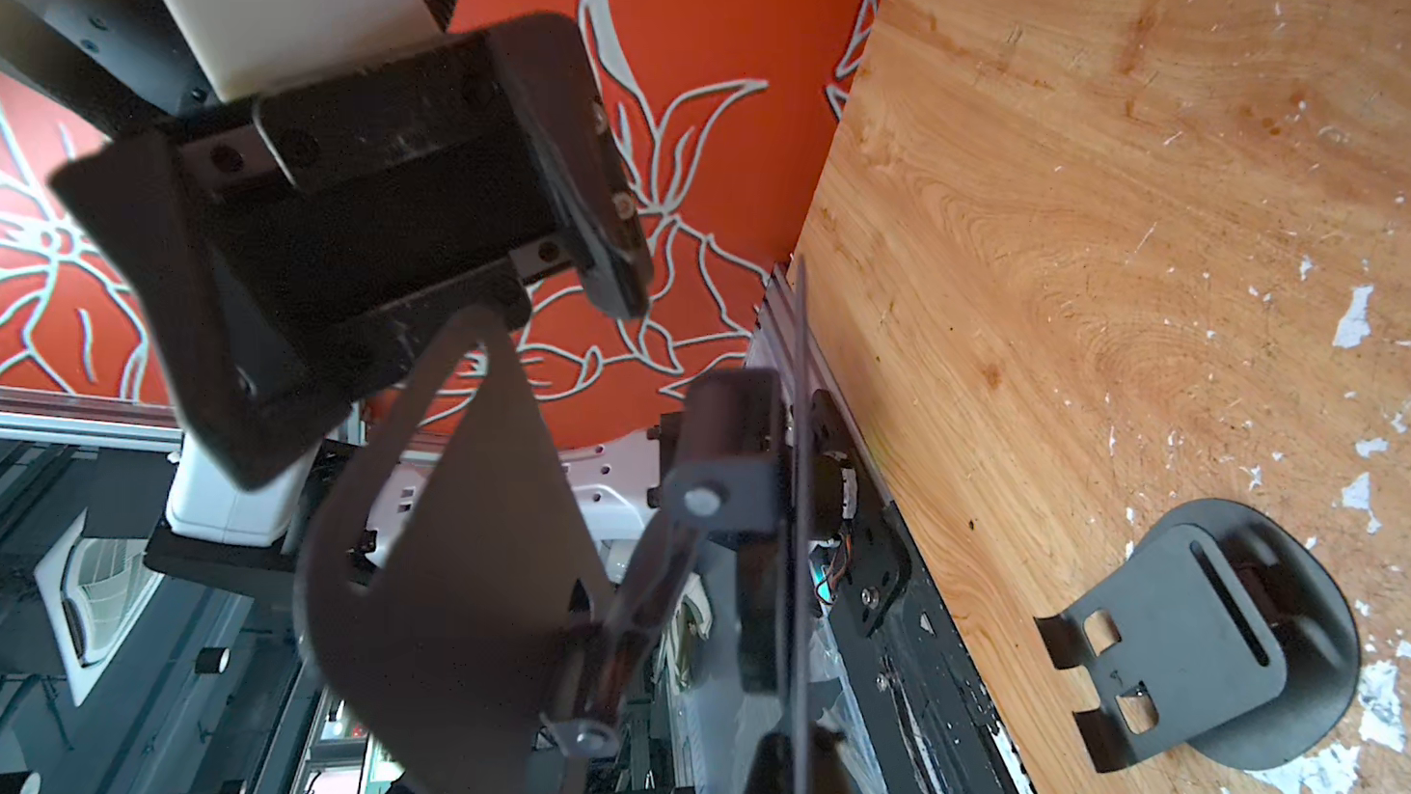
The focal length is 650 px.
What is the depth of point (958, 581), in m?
0.380
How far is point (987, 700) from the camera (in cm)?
35.0
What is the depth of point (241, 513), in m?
0.369
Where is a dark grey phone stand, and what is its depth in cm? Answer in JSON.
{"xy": [1211, 639], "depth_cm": 22.5}
